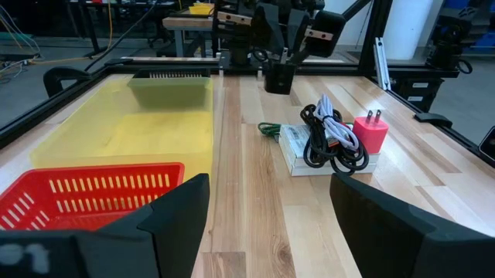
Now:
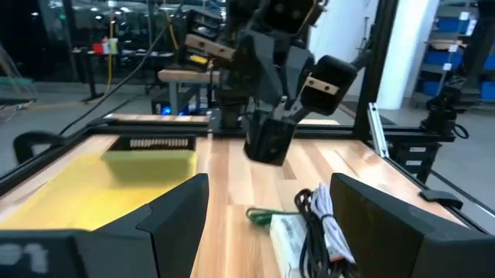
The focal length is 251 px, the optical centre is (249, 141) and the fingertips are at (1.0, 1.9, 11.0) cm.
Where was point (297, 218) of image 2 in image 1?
[302, 127]
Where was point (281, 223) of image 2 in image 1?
[289, 130]
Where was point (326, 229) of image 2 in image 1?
[326, 126]
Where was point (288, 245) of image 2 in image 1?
[295, 143]
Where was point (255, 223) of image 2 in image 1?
[266, 134]
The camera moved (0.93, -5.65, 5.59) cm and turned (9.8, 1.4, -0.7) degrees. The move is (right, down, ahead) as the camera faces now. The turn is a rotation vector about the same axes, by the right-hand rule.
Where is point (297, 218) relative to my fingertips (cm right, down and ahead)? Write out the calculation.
Same point in image 1: (302, 127)
Lens distortion: small
Without the rotation = (302, 127) rotated by (-9.8, -1.4, 0.7) degrees = (296, 171)
Disparity in y = 171 - 218 = -47 px
Pixels from centre = 171 - 141 = 30 px
Depth = (focal length * move down - pixels from centre * move ahead) / disparity = (251 * (-5.65) - 30 * 5.59) / (-47) = (-1418.15 - 167.7) / (-47) = -1585.85 / (-47) = 33.7 cm
Right of the camera = (x - centre x) * depth / focal length = (297 - 249) * 33.7 / 251 = 6.4 cm
Down from the camera = (y - centre y) * depth / focal length = (218 - 141) * 33.7 / 251 = 10.3 cm
From the fingertips = (right, down, depth) - fingertips = (6.4, 10.3, 33.7) - (1.0, 1.9, 11.0) = (5.4, 8.4, 22.7) cm
If I closed now, would that point be between the fingertips? no
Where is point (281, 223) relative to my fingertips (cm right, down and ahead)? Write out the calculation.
Same point in image 1: (289, 130)
Lens distortion: small
Without the rotation = (289, 130) rotated by (-9.8, -1.4, 0.7) degrees = (283, 174)
Disparity in y = 174 - 223 = -49 px
Pixels from centre = 174 - 141 = 33 px
Depth = (focal length * move down - pixels from centre * move ahead) / disparity = (251 * (-5.65) - 33 * 5.59) / (-49) = (-1418.15 - 184.47) / (-49) = -1602.62 / (-49) = 32.7 cm
Right of the camera: about 4.3 cm
Down from the camera: about 10.8 cm
From the fingertips = (right, down, depth) - fingertips = (4.3, 10.8, 32.7) - (1.0, 1.9, 11.0) = (3.3, 8.9, 21.7) cm
If I closed now, would that point be between the fingertips? no
